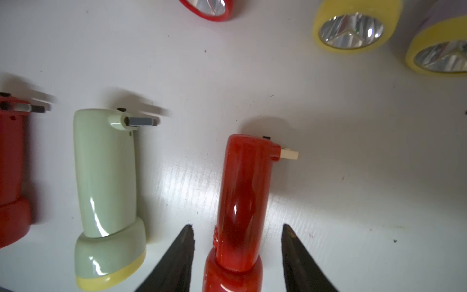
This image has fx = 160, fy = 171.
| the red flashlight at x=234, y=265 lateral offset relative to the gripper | left by 0.3 cm |
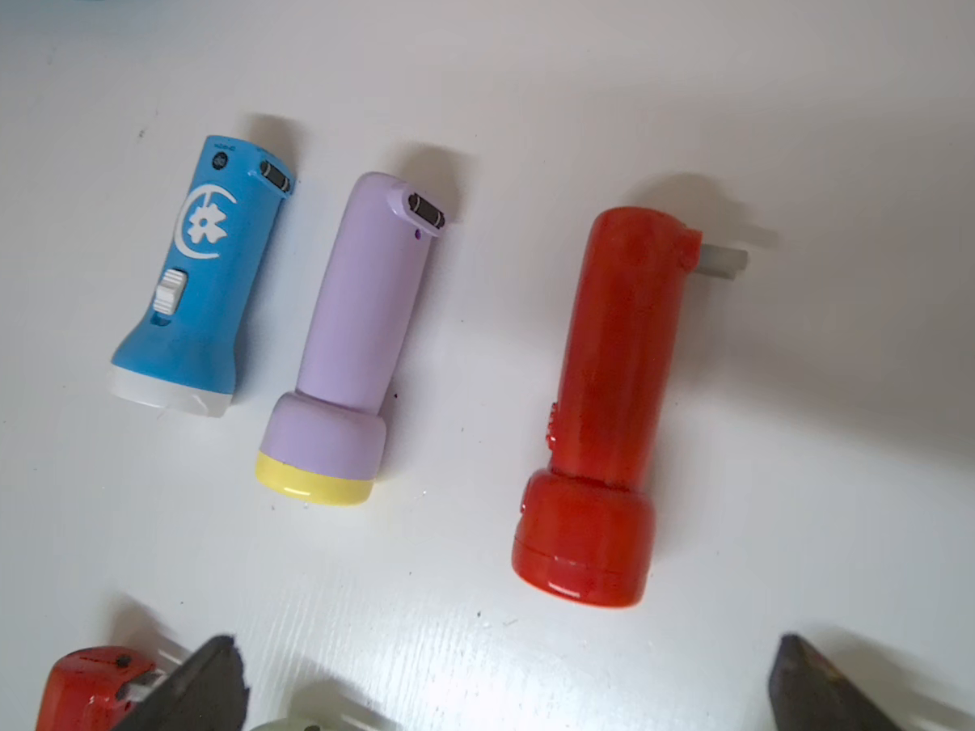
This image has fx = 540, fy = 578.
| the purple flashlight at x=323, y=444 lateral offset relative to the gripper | left by 7.0 cm |
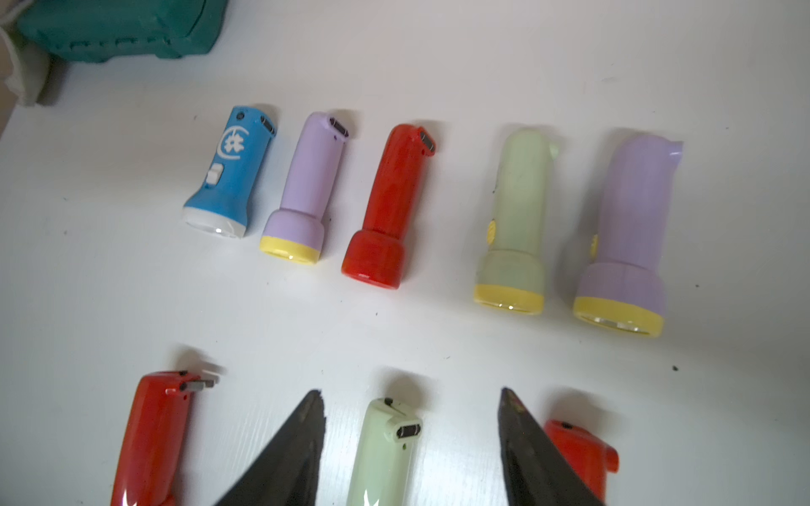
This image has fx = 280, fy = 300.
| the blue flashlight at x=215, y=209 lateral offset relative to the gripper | left by 16.9 cm |
